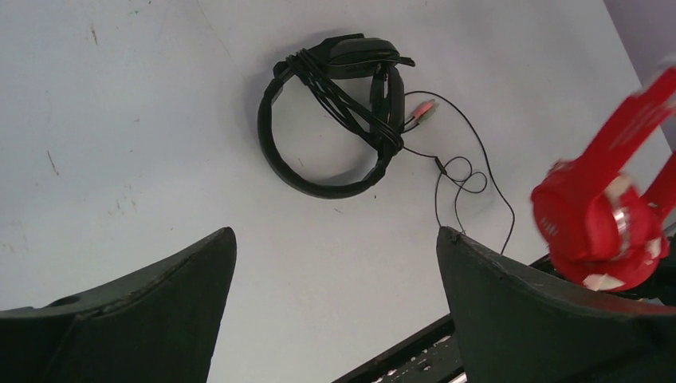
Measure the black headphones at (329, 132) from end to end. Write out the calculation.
Actual size ≈ 17.8 cm
Edges: (321, 197), (343, 36)
Apparent size = √((343 − 321)² + (197 − 36)²) = 162 px
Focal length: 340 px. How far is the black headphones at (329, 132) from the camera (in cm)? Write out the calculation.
Depth = focal length × actual size ÷ apparent size = 340 × 17.8 ÷ 162 = 37.4 cm
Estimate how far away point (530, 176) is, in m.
0.493
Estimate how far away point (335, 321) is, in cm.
38.0
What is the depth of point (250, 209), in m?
0.372
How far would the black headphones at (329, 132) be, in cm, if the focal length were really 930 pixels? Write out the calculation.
Depth = focal length × actual size ÷ apparent size = 930 × 17.8 ÷ 162 = 102.2 cm
